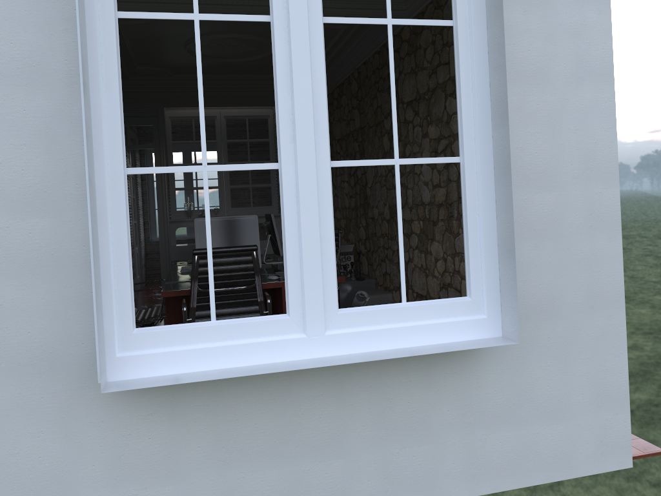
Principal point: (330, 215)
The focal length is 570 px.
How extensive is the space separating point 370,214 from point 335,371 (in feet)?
13.0

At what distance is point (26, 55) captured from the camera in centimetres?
202

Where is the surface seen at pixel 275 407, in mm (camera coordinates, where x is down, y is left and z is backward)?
(746, 212, -2224)

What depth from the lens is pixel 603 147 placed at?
101 inches

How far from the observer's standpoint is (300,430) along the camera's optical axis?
225cm

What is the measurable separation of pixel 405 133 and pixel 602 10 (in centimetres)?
256

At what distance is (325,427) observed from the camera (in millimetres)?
2269

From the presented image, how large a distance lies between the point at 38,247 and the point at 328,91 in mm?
5940

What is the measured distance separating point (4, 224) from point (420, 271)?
11.4 feet

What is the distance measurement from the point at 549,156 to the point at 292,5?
128cm

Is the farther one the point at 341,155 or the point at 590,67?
the point at 341,155

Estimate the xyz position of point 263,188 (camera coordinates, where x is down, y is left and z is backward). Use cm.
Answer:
(-38, 95, -807)

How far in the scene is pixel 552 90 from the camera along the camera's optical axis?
8.23 ft

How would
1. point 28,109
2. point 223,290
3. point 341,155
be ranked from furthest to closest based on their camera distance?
1. point 341,155
2. point 223,290
3. point 28,109

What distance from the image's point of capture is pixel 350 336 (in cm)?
215

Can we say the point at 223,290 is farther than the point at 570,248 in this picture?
Yes

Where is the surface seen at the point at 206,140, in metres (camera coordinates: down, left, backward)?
(-1.04, 1.71, -7.88)

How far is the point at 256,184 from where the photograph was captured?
8046mm

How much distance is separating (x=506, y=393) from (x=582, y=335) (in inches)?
17.4

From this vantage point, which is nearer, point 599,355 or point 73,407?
point 73,407

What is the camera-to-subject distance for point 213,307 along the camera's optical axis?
207cm

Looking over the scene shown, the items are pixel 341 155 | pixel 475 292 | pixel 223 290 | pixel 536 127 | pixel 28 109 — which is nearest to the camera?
pixel 28 109

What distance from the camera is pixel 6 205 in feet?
6.58
